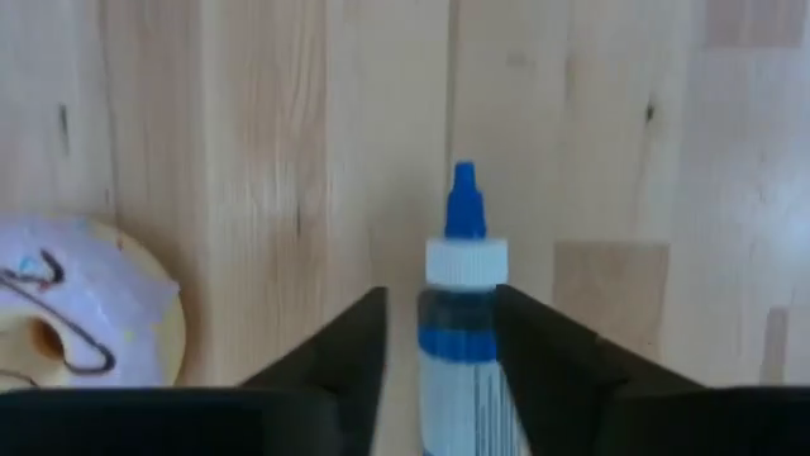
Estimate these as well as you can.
Question: As the camera sees it, on which side, left or right, is the white-iced doughnut near (70, 316) free to be touched without a sideways swipe also catching the blue-capped bottle near (462, 332)?
Answer: Left

Question: If the picture were rotated 90 degrees to the right, would the blue-capped bottle near (462, 332) sit below or above the white-iced doughnut near (70, 316)?
Answer: Below

